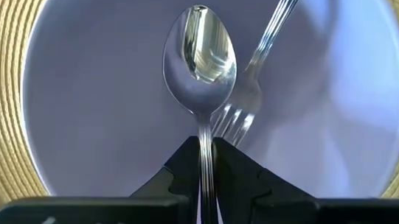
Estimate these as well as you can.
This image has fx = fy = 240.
### depth from camera for the lavender bowl at x=97, y=84
Measured from the camera, the lavender bowl at x=97, y=84 is 13.6 cm away.

### What is the Euclidean distance between the shiny spoon at x=200, y=47 and the fork at x=248, y=89?
Measured in 3D, the distance from the shiny spoon at x=200, y=47 to the fork at x=248, y=89 is 5.1 cm.

### Which is closer to where the photo was taken from, the fork at x=248, y=89 or the shiny spoon at x=200, y=47?
Of the two, the fork at x=248, y=89 and the shiny spoon at x=200, y=47, the one nearest the camera is the shiny spoon.

### Where along the depth axis is the point at x=59, y=159, counting from the camera?
The camera sees the point at x=59, y=159 at a depth of 11.3 cm.

